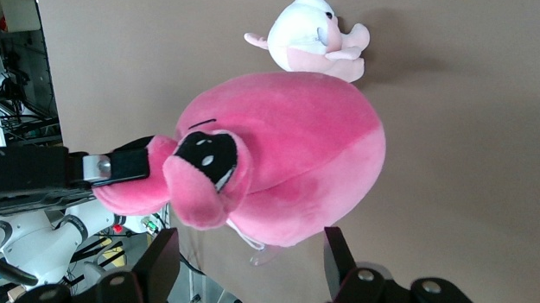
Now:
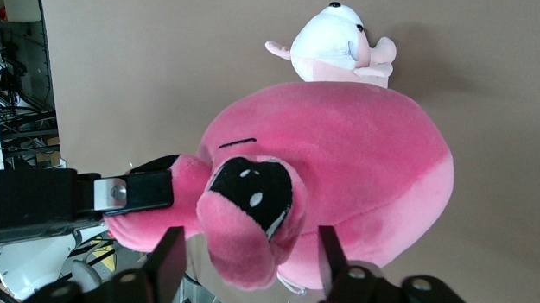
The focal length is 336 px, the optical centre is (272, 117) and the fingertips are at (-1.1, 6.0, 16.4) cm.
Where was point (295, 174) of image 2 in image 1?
[241, 142]
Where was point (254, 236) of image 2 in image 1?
[204, 186]
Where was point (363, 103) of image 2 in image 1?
[305, 87]
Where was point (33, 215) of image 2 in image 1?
[34, 181]
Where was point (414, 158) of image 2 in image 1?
[344, 130]
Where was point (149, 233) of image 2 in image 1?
[130, 198]
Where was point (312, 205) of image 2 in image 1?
[257, 168]
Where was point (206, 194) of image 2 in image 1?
[170, 158]
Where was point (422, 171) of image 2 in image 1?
[351, 140]
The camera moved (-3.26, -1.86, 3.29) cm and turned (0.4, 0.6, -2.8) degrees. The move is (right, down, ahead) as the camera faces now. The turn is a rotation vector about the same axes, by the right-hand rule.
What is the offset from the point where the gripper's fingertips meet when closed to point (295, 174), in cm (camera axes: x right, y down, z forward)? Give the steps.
In image 1: (241, 142)
Lens distortion: small
Corrected for the turn = (241, 142) rotated by (-0.4, -0.6, 2.8) degrees = (236, 143)
Parallax in x = 236 - 295 = -59 px
Pixels from centre = 236 - 272 = -36 px
Depth = (focal length × move right - pixels from centre × move ahead) / parallax = (336 × (-3.26) - (-36) × 3.29) / (-59) = (-1095.36 - (-118.44)) / (-59) = -976.92 / (-59) = 16.6 cm
Right of the camera = (x - centre x) × depth / focal length = (295 - 272) × 16.6 / 336 = 1.1 cm
Down from the camera = (y - centre y) × depth / focal length = (174 - 117) × 16.6 / 336 = 2.8 cm
From the fingertips = (right, down, depth) - fingertips = (1.1, 2.8, 16.6) - (-1.1, 6.0, 16.4) = (2.2, -3.2, 0.2) cm
Between the fingers? no
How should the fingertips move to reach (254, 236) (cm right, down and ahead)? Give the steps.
In image 1: (204, 186)
Lens distortion: small
Corrected for the turn = (204, 186) rotated by (-0.4, -0.6, 2.8) degrees = (197, 185)
Parallax in x = 197 - 254 = -57 px
Pixels from centre = 197 - 272 = -75 px
Depth = (focal length × move right - pixels from centre × move ahead) / parallax = (336 × (-3.26) - (-75) × 3.29) / (-57) = (-1095.36 - (-246.75)) / (-57) = -848.61 / (-57) = 14.9 cm
Right of the camera = (x - centre x) × depth / focal length = (254 - 272) × 14.9 / 336 = -0.8 cm
Down from the camera = (y - centre y) × depth / focal length = (236 - 117) × 14.9 / 336 = 5.3 cm
From the fingertips = (right, down, depth) - fingertips = (-0.8, 5.3, 14.9) - (-1.1, 6.0, 16.4) = (0.3, -0.7, -1.5) cm
Between the fingers? yes
